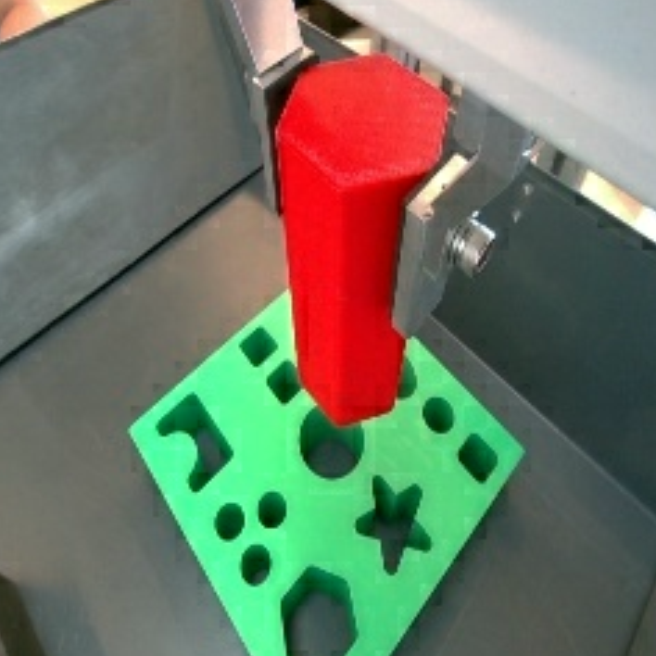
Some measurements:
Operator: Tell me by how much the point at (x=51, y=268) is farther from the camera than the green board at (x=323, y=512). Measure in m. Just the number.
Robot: 0.138
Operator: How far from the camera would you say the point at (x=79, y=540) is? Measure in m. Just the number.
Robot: 0.358
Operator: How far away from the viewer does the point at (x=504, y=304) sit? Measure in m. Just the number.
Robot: 0.411
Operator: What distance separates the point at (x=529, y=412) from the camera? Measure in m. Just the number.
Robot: 0.426
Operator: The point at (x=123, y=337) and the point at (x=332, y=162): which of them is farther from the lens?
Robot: point at (x=123, y=337)
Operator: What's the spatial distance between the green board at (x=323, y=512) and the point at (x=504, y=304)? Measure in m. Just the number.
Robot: 0.226
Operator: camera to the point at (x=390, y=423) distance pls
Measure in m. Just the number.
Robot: 0.362
